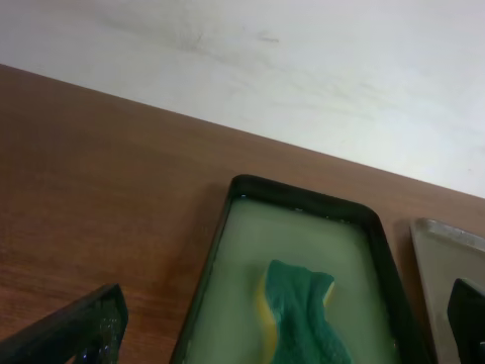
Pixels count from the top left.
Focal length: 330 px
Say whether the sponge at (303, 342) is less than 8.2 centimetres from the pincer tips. no
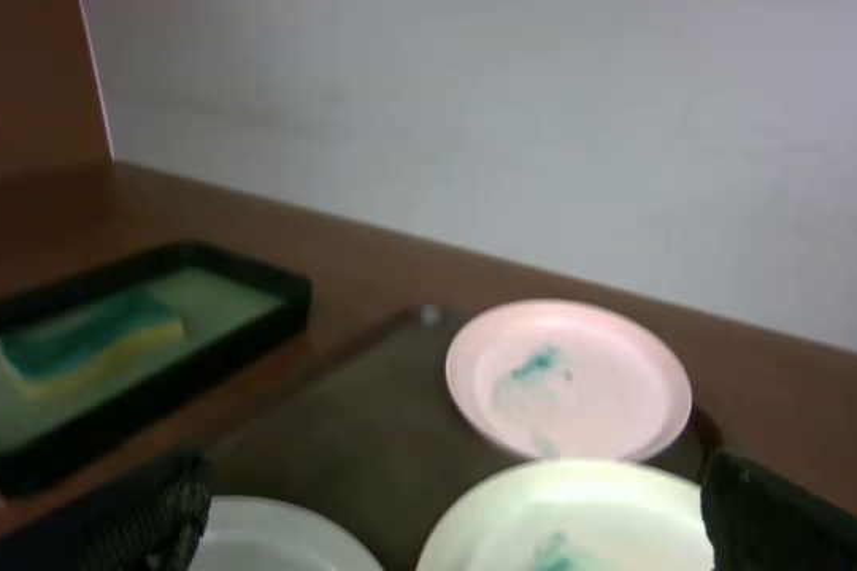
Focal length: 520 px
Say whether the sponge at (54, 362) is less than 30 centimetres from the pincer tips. no
